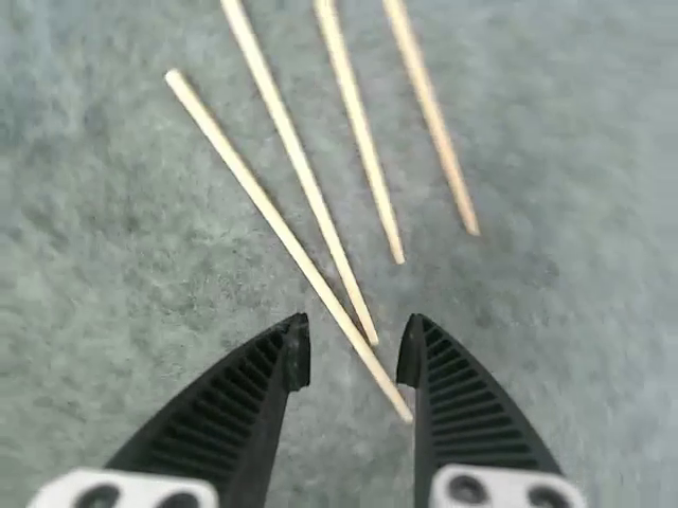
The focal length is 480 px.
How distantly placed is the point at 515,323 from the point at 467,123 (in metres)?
0.106

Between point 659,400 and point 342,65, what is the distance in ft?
0.868

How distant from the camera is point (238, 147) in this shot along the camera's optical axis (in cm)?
20.4

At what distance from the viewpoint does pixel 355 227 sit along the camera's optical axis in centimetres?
22.2

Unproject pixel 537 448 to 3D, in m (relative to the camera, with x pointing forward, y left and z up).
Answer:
(0.087, -0.034, -0.035)

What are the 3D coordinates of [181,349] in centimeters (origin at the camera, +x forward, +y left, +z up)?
(20.9, 7.3, -4.1)

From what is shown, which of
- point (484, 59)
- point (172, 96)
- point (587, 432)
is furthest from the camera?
point (587, 432)

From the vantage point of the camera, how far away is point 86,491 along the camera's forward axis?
7.1 centimetres

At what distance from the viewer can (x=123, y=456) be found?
8.2 cm

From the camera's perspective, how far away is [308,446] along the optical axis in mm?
232

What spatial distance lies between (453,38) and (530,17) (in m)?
0.043

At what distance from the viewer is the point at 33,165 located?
185mm

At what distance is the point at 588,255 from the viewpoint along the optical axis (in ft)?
0.845

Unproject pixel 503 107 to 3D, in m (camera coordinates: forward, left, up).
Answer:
(0.234, -0.076, 0.072)

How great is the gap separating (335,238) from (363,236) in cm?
1.4

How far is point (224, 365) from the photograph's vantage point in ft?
0.350

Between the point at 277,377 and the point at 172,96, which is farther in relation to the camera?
the point at 172,96

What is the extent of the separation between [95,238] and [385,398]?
0.150 m

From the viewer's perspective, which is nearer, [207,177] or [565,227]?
[207,177]

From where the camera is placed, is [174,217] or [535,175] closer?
[174,217]

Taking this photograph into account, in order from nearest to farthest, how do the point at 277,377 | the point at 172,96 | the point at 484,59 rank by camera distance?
the point at 277,377, the point at 172,96, the point at 484,59

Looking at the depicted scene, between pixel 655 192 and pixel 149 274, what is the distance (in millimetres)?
264

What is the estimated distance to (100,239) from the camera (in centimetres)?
19.4
